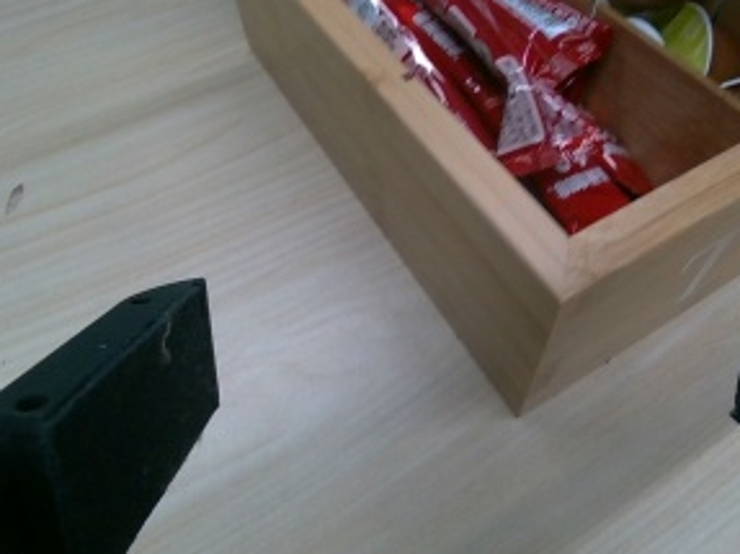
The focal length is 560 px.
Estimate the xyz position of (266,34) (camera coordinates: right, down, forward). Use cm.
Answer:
(-4.4, -10.5, 24.7)

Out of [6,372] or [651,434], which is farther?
[6,372]

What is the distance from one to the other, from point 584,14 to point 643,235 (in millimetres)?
93

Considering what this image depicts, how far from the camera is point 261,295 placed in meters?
0.213

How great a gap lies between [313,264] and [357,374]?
49 mm

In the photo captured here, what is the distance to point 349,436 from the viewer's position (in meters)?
0.181

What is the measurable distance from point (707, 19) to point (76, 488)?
221 millimetres

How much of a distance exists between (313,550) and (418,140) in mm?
120

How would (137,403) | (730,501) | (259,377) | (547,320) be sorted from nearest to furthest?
(137,403)
(547,320)
(730,501)
(259,377)

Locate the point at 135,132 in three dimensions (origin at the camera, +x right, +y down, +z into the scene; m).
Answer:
(-0.107, -0.067, 0.269)

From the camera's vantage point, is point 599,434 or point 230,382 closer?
point 599,434

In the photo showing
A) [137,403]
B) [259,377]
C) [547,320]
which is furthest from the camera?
[259,377]

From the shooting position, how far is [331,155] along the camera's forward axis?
240 millimetres

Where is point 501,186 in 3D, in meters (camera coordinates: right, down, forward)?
(0.032, -0.022, 0.131)

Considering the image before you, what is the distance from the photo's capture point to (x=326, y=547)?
0.165 meters

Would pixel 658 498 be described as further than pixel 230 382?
No

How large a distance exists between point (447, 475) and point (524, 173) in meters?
0.094

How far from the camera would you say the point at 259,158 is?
25.1 centimetres

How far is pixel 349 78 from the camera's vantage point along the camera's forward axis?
0.174 m

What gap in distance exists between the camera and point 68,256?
233 millimetres

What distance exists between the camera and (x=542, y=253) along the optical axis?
120 millimetres

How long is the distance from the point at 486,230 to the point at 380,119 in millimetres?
54

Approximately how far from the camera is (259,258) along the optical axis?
22.2cm
